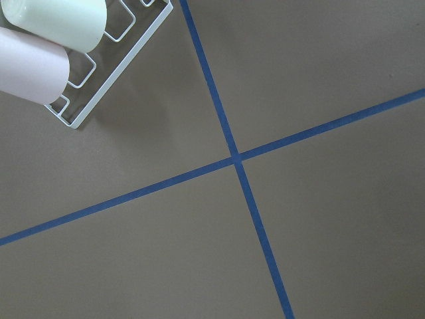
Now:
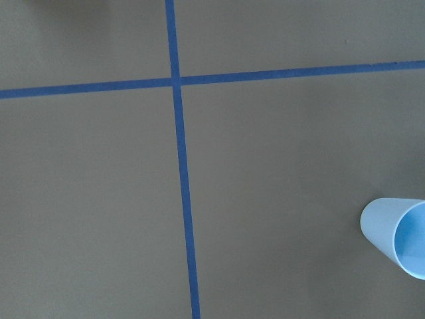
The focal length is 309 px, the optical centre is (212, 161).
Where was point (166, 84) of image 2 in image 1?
[228, 164]
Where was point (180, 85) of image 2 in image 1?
[241, 161]
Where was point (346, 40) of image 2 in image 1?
[390, 74]
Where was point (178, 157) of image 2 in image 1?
[255, 228]
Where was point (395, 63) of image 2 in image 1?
out of view
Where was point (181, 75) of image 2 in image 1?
[239, 152]
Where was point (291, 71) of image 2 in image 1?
[344, 118]
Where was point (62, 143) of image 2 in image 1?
[149, 239]
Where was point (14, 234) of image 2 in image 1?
out of view
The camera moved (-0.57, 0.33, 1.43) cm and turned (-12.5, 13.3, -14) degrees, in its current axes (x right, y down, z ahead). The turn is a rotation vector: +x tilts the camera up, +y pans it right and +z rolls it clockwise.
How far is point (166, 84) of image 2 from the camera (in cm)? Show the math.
Match in image 1: (228, 164)
Lens distortion: small
Corrected for the turn = (228, 164) rotated by (12.5, -13.3, 14) degrees = (163, 91)
Disparity in y = 91 - 84 = 7 px, too small to triangulate
Estimated depth: about 36.1 cm
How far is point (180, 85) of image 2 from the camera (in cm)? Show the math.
Match in image 1: (241, 161)
Lens distortion: small
Corrected for the turn = (241, 161) rotated by (12.5, -13.3, 14) degrees = (177, 91)
Disparity in y = 91 - 85 = 6 px, too small to triangulate
Estimated depth: about 36.2 cm
